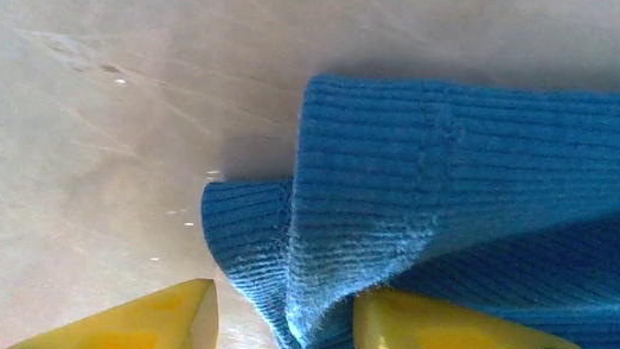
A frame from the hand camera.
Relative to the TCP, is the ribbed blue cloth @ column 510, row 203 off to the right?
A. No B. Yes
B
